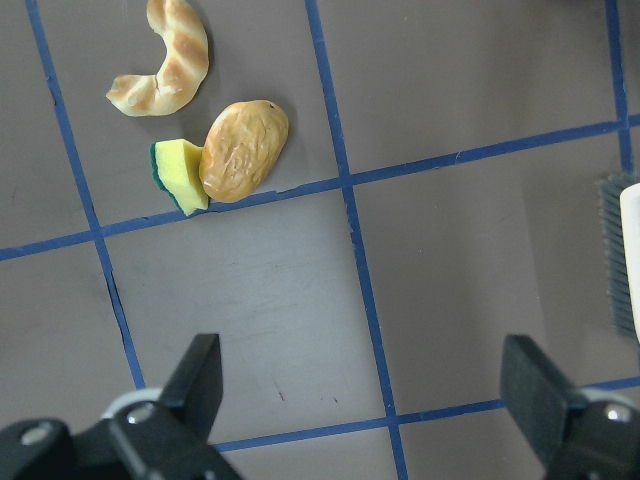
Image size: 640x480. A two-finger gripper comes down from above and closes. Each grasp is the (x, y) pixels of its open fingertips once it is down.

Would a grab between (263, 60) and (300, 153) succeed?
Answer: No

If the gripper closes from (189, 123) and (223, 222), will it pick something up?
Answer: Yes

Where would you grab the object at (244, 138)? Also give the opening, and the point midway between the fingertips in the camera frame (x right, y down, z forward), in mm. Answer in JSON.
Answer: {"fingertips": [[205, 123], [250, 210]], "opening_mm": 81, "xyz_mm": [-81, -60, 389]}

